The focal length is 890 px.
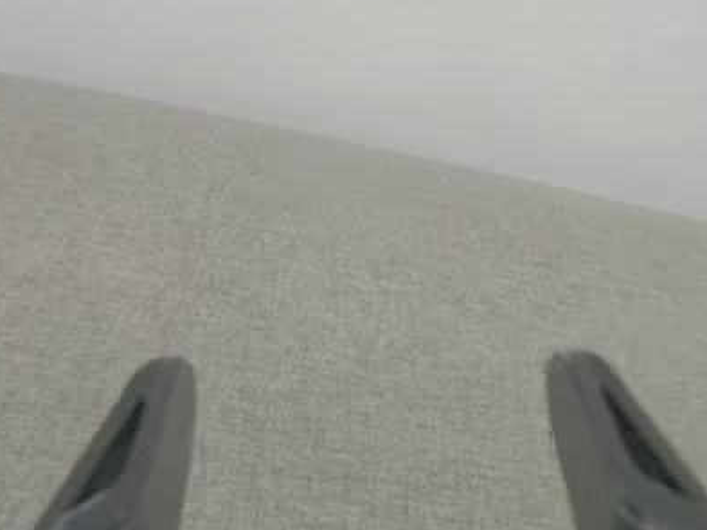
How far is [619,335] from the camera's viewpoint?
1.073 feet

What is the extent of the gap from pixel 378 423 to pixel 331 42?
1.202ft

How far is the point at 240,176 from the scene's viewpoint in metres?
0.39

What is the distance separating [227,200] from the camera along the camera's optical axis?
14.34 inches

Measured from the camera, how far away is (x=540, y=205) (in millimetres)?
419

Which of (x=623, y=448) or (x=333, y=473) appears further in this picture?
(x=333, y=473)

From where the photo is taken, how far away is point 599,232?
1.316 ft

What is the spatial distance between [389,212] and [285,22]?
241 mm

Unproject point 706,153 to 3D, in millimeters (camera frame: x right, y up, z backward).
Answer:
(247, 79, -616)

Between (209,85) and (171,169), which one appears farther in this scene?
(209,85)

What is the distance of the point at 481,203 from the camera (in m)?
0.41

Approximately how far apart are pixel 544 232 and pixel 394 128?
0.24 m

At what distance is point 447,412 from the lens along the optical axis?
10.88 inches

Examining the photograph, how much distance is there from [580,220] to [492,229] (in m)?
0.06

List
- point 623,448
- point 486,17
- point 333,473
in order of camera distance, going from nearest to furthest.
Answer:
1. point 623,448
2. point 333,473
3. point 486,17

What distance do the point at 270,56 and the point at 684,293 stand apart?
327 mm

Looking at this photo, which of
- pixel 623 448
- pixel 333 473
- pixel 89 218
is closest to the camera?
pixel 623 448

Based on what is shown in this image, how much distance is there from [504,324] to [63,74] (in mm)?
398

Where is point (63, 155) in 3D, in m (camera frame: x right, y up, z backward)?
(-0.123, 0.047, -0.379)

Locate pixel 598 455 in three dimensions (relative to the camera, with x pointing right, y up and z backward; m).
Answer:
(0.023, -0.018, -0.085)

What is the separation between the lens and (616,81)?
1.932 feet

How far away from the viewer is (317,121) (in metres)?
0.61

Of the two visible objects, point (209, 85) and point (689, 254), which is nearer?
point (689, 254)
